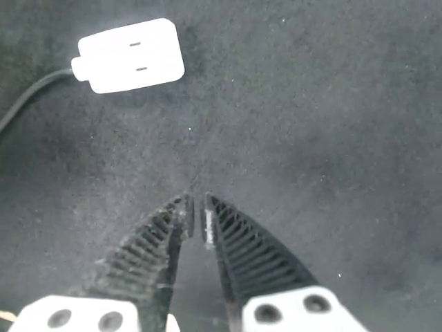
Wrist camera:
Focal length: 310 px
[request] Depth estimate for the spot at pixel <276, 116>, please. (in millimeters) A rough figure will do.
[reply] 192
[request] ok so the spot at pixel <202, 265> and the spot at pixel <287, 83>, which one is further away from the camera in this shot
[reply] spot at pixel <202, 265>
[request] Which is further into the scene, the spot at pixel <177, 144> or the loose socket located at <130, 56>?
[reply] spot at pixel <177, 144>
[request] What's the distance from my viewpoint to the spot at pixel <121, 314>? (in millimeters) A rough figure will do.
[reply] 74
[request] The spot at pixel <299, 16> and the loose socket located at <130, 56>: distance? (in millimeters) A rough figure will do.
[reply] 97
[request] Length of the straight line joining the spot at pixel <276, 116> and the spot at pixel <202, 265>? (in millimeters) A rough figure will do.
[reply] 113
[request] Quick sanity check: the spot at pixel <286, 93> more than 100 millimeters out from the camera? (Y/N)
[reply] Y
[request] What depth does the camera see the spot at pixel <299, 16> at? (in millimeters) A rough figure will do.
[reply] 178
